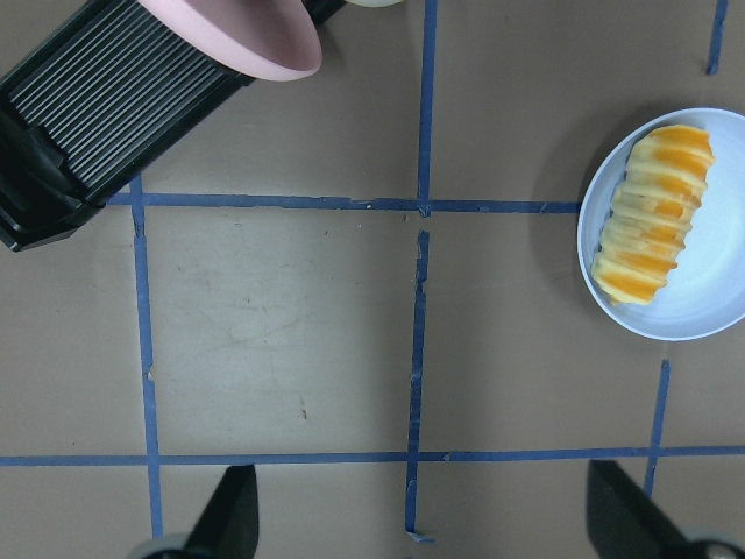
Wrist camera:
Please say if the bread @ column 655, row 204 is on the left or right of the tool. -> Easy: right.
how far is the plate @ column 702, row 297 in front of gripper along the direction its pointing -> Around 34.5cm forward.
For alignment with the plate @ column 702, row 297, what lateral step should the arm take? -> It's 28.8cm right.
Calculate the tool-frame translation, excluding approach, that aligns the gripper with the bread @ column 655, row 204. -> The gripper should go 21.2cm right and 8.8cm up.
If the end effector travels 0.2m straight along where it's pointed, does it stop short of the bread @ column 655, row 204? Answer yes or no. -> Yes
